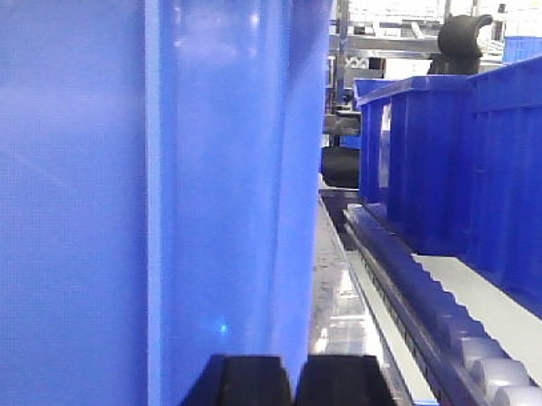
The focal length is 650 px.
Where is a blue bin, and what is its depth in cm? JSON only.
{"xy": [422, 172], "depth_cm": 66.6}
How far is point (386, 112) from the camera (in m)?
0.76
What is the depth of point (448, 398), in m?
0.39
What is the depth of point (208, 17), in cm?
16.4
